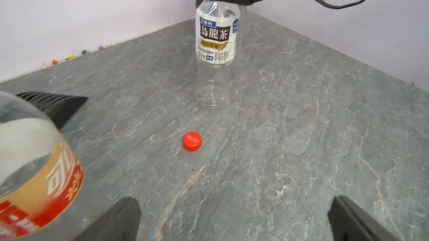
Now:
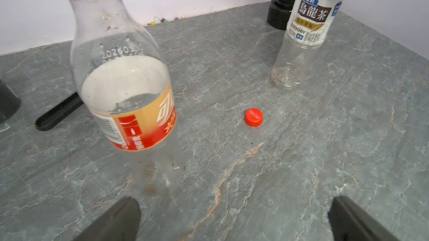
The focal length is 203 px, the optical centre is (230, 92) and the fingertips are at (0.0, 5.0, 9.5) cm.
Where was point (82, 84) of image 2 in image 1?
out of view
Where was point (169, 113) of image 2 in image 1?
[68, 177]
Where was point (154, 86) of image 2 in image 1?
[35, 154]
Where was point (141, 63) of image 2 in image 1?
[7, 134]
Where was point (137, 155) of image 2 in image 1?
[36, 235]
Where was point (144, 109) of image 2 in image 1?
[21, 190]
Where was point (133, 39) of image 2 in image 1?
out of view
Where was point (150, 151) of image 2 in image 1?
[53, 226]
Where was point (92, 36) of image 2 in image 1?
out of view
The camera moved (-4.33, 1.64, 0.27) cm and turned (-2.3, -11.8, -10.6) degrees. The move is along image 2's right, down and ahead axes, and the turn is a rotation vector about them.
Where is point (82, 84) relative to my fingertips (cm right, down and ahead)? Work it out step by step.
In image 1: out of view, so can't triangulate
Estimated depth ~ 12.6 cm
Right of the camera = (x - centre x) * depth / focal length = (82 - 230) * 12.6 / 203 = -9.2 cm
Down from the camera = (y - centre y) * depth / focal length = (84 - 92) * 12.6 / 203 = -0.5 cm
Offset = (right, down, depth) - fingertips = (-9.2, -0.5, 12.6) - (0.0, 5.0, 9.5) = (-9.2, -5.5, 3.1) cm
Between the fingers? no
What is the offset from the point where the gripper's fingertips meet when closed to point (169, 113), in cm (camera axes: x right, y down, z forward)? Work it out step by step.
In image 1: (68, 177)
Lens distortion: small
Corrected for the turn = (68, 177) rotated by (2.3, 11.8, 10.6) degrees = (119, 134)
Disparity in x = 119 - 169 = -50 px
Pixels from centre = 119 - 230 = -111 px
Depth = (focal length * move right - pixels from centre * move ahead) / disparity = (203 * (-4.33) - (-111) * 0.27) / (-50) = (-878.99 - (-29.97)) / (-50) = -849.02 / (-50) = 17.0 cm
Right of the camera ~ -5.1 cm
Down from the camera ~ 1.6 cm
Offset = (right, down, depth) - fingertips = (-5.1, 1.6, 17.0) - (0.0, 5.0, 9.5) = (-5.1, -3.4, 7.5) cm
Between the fingers? no
